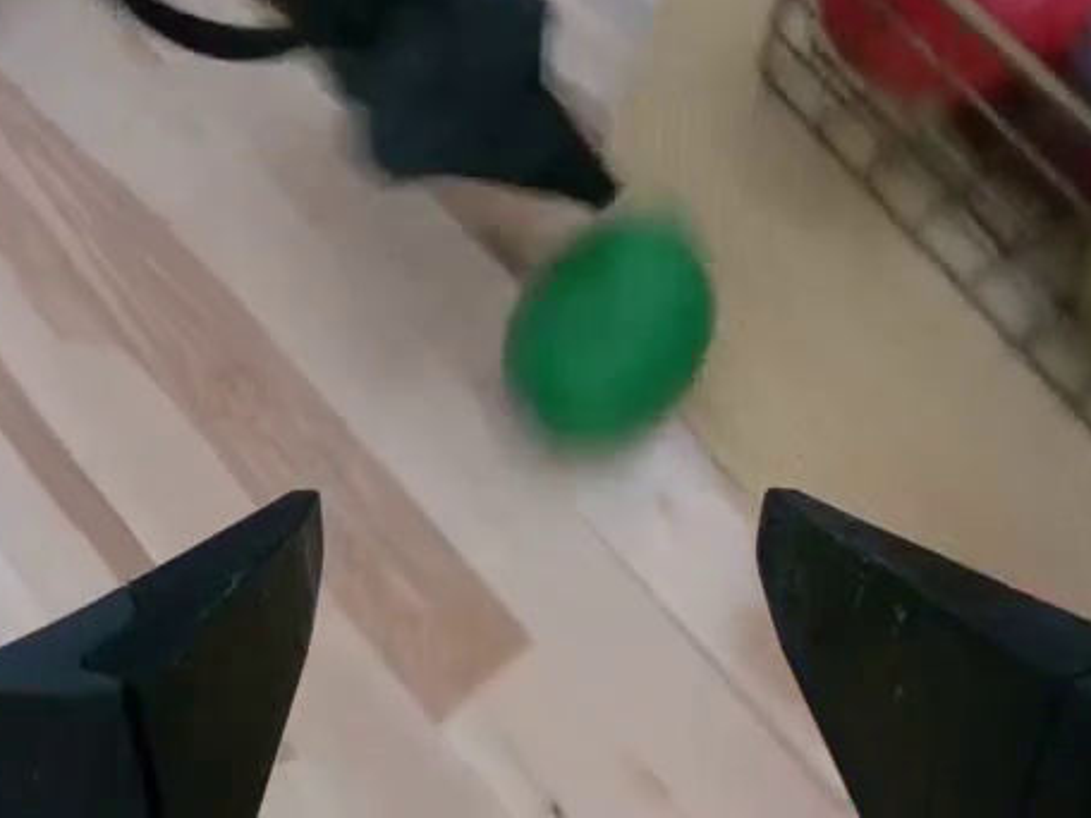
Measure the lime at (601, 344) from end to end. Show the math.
Real span ≈ 7.6 cm
Edges: (532, 414), (694, 252)
Span in the image = √((694 - 532)² + (414 - 252)²) = 229 px
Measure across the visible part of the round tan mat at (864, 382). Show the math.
Real span ≈ 11.5 cm
Edges: (736, 477), (968, 305)
Span in the image = √((968 - 736)² + (477 - 305)²) = 289 px
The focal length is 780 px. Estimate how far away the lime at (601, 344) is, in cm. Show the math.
Depth = focal length · real span / span in the image = 780 · 7.6 / 229 = 25.9 cm
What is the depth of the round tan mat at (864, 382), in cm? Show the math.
Depth = focal length · real span / span in the image = 780 · 11.5 / 289 = 31.0 cm
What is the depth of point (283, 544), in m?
0.09
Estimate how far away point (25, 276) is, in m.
0.33
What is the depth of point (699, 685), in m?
0.28
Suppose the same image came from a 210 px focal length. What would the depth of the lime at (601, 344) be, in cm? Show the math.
Depth = focal length · real span / span in the image = 210 · 7.6 / 229 = 7.0 cm
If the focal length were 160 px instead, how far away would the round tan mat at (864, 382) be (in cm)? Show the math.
Depth = focal length · real span / span in the image = 160 · 11.5 / 289 = 6.4 cm
